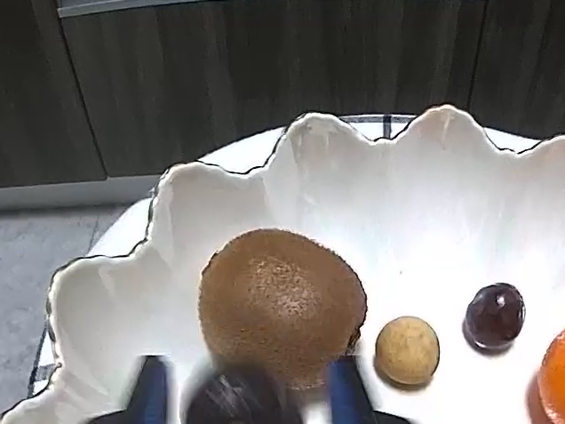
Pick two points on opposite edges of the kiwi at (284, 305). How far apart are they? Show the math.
True size ≈ 6.1 cm
Opposite edges: (203, 272), (357, 335)
Apparent size = sqrt((357 - 203)^2 + (335 - 272)^2) = 166 px
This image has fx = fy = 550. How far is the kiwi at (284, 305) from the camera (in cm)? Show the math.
Distance from the camera = focal length * true size / apparent size = 550 * 6.1 / 166 = 20.2 cm
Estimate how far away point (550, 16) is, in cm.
65.7
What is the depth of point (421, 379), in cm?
20.3
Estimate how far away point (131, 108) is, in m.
0.81
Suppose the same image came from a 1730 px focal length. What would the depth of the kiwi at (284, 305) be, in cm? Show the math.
Distance from the camera = focal length * true size / apparent size = 1730 * 6.1 / 166 = 63.6 cm
